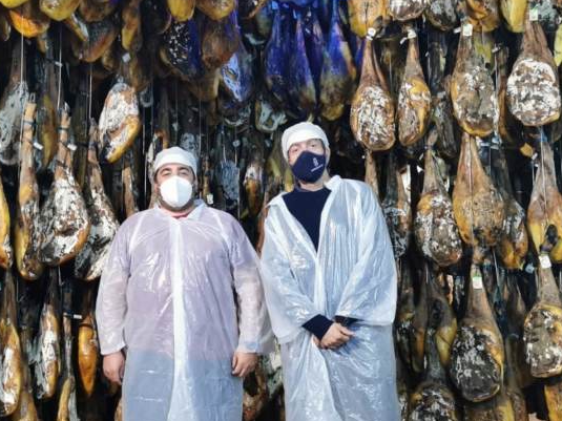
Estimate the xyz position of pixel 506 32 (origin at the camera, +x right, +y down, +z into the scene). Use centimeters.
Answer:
(124, -98, 461)

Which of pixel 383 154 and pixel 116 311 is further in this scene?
pixel 383 154

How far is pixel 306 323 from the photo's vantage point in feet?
11.6

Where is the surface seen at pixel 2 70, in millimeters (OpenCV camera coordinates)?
(-1441, -723, 4264)

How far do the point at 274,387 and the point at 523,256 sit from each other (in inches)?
59.4

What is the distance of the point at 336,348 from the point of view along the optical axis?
354cm

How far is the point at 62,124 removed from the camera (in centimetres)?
417

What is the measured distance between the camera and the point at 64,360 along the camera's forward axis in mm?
4107

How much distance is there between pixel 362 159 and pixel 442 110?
2.24 feet

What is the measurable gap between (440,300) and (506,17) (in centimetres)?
150

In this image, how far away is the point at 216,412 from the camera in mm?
3635

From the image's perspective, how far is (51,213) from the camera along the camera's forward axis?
3.98m

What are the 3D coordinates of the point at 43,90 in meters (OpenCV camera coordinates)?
(-1.21, -0.61, 4.19)

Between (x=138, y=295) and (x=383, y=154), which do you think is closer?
(x=138, y=295)

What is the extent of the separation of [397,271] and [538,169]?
3.00ft

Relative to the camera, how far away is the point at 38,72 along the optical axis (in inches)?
167

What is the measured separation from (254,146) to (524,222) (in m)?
1.66

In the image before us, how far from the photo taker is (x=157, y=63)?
469 cm

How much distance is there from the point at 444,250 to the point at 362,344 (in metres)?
0.93

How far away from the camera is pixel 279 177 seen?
4962 millimetres
